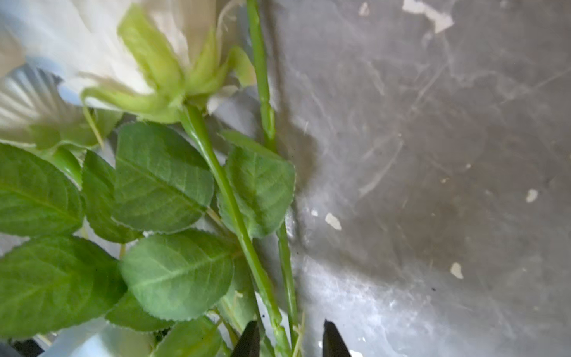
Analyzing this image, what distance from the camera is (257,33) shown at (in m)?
0.11

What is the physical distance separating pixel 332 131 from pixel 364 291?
72mm

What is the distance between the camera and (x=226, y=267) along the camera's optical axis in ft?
0.36

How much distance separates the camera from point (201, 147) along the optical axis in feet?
0.34

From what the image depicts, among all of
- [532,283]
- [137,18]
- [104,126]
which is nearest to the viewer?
[137,18]

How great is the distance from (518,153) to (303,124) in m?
0.08

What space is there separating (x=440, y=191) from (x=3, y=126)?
176 millimetres

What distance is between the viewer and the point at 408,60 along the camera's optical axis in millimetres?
103

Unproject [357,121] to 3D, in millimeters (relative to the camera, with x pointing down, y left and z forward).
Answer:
(-22, -31, 112)

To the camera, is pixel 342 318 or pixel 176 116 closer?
pixel 176 116

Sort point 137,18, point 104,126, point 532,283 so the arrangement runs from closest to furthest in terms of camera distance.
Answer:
point 137,18, point 532,283, point 104,126

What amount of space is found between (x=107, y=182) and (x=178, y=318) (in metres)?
0.07

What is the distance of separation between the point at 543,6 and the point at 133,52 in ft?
0.45

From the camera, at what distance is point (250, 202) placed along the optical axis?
10.8cm

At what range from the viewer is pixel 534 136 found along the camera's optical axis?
3.75 inches

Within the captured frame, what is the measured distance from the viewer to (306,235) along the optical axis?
0.417ft

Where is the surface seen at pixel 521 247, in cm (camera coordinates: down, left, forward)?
(2.5, -9.3, 10.2)

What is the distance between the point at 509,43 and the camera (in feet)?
0.31

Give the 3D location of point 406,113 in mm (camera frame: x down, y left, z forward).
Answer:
(-24, -49, 106)

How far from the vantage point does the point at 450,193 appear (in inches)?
4.18

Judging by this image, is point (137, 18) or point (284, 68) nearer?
point (137, 18)

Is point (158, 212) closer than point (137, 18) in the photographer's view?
No

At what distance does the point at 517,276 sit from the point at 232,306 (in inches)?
4.76
